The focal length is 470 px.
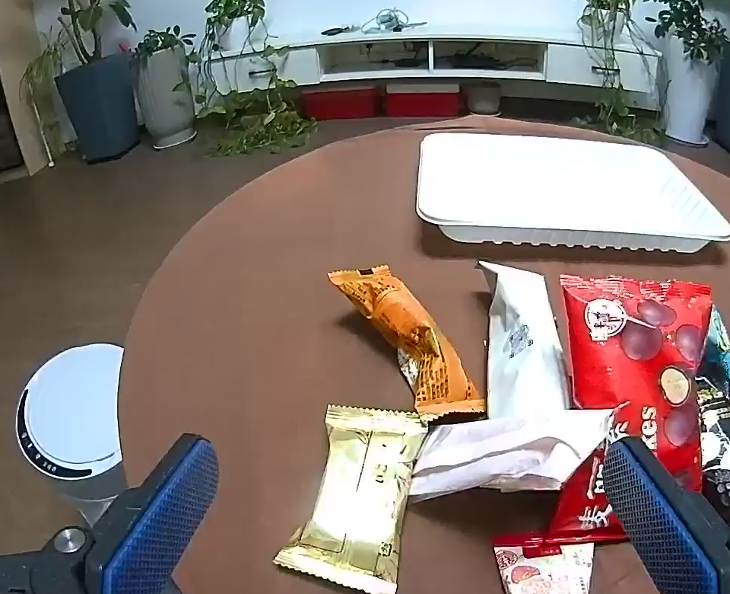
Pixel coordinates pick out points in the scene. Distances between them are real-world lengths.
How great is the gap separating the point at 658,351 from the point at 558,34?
2.23 m

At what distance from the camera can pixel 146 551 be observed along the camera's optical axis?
0.07 meters

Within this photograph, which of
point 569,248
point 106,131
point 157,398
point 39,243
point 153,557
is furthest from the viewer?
point 106,131

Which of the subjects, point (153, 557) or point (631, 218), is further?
point (631, 218)

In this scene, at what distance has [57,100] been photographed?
7.426 ft

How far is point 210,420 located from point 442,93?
2.19 m

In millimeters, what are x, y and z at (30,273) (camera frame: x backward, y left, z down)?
(-1557, 1372, -101)

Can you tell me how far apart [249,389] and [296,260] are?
0.535 feet

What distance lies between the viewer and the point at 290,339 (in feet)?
1.20

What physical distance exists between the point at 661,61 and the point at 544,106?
68.7 cm

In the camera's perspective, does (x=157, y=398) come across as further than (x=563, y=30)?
No

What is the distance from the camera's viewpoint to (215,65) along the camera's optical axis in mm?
2066

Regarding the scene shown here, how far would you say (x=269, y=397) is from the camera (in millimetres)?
322

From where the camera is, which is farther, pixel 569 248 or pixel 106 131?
pixel 106 131

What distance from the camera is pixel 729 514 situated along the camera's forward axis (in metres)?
0.17

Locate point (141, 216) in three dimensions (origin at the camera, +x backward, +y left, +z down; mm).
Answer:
(-1757, 924, -328)

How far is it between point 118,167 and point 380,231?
2330mm

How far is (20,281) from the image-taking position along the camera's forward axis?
5.000 ft

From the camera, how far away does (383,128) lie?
212.1cm

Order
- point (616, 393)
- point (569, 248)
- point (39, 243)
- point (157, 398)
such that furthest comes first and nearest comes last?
1. point (39, 243)
2. point (569, 248)
3. point (157, 398)
4. point (616, 393)

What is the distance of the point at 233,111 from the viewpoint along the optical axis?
2195 mm

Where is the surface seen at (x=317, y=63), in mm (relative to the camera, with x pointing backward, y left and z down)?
(-2032, 245, -1102)

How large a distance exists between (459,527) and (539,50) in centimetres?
228.0
